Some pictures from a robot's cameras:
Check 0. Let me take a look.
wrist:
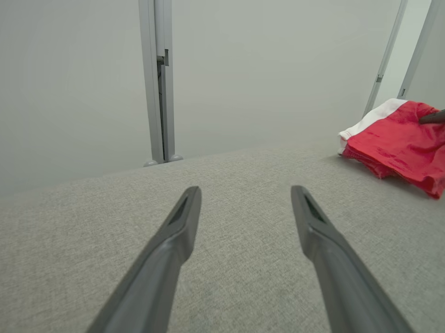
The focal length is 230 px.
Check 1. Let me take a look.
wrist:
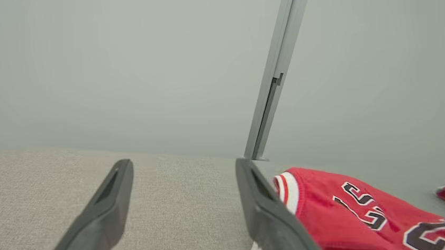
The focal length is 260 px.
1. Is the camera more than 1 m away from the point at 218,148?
No.
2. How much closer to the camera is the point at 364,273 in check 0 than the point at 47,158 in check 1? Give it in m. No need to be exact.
0.32 m.
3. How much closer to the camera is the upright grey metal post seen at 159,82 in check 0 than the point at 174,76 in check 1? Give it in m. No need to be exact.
0.12 m.
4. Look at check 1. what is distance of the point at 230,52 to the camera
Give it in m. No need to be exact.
Approximately 0.69 m.
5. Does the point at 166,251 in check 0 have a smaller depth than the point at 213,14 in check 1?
Yes.
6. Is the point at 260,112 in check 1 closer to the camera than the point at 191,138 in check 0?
No.
